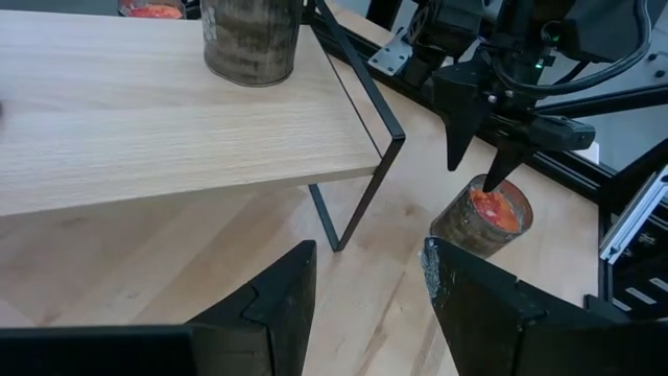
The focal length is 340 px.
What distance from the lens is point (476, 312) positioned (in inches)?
2.85

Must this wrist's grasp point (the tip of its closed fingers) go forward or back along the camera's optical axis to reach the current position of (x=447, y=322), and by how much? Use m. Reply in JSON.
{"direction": "back", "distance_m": 0.022}

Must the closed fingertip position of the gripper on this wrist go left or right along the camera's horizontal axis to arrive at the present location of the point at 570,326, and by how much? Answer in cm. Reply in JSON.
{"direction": "right", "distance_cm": 2.7}

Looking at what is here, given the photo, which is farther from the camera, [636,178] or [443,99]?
[636,178]

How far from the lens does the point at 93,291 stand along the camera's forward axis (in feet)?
0.962

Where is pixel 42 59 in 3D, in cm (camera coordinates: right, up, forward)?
(-21.4, 9.7, 24.3)

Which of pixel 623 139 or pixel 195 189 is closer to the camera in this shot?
pixel 195 189

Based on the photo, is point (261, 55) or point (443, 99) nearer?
point (261, 55)

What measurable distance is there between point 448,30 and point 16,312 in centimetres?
57.8

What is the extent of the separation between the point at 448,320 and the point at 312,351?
0.831ft

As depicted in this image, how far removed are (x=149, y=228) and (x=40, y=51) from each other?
0.170 meters

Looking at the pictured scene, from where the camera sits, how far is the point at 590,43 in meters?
0.244

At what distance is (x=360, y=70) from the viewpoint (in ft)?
0.895

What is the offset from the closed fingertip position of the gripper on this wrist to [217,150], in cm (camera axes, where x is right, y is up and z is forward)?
(-9.2, 4.7, 12.4)

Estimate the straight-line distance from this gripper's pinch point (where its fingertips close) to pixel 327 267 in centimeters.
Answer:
26.0

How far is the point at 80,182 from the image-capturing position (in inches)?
7.69

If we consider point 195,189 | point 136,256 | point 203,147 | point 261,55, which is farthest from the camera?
point 136,256

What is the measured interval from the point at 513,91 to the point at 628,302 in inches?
22.62

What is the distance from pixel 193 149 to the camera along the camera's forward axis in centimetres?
22.9

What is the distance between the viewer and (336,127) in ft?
0.905

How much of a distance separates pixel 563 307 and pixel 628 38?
28.0 centimetres

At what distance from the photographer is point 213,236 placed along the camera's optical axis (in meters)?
0.350

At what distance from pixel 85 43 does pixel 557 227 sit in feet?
1.939

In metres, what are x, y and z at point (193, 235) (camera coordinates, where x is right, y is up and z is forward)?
(-0.147, -0.045, 0.346)

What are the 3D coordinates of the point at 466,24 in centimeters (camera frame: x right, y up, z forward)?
(18.3, 23.7, 47.5)

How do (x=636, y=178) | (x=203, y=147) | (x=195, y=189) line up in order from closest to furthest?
(x=195, y=189) → (x=203, y=147) → (x=636, y=178)

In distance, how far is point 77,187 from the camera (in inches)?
7.61
